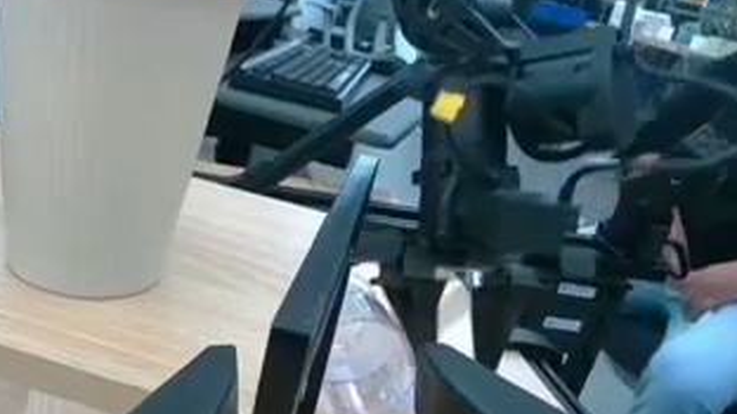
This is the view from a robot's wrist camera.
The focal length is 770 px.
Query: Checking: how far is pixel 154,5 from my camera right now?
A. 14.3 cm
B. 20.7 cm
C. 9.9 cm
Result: B
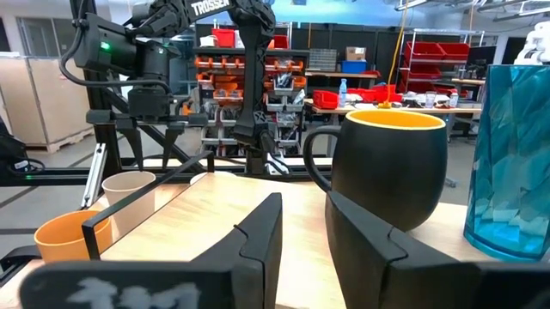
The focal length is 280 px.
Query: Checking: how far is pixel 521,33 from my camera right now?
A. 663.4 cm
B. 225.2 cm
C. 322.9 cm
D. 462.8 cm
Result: D
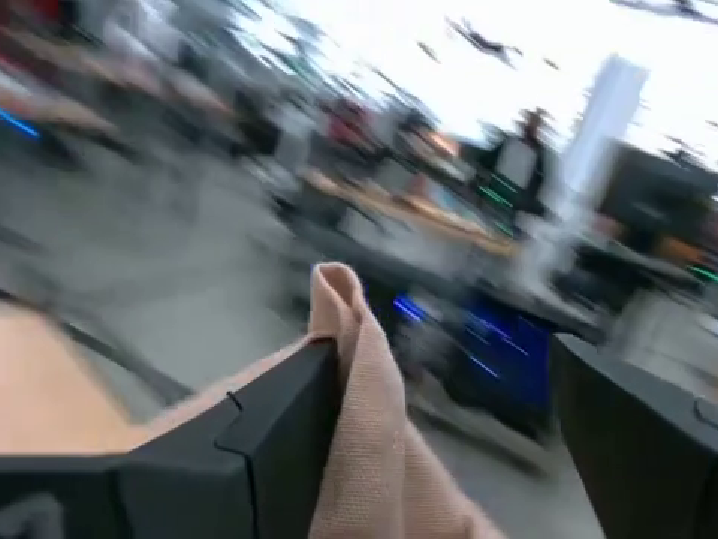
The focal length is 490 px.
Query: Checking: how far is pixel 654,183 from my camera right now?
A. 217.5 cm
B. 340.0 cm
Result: A
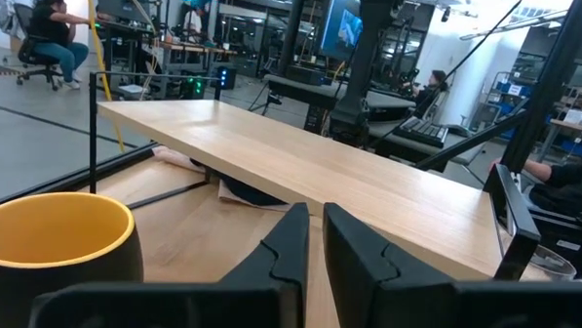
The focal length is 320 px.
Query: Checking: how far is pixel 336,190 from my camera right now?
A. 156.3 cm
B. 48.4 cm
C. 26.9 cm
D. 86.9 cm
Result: C
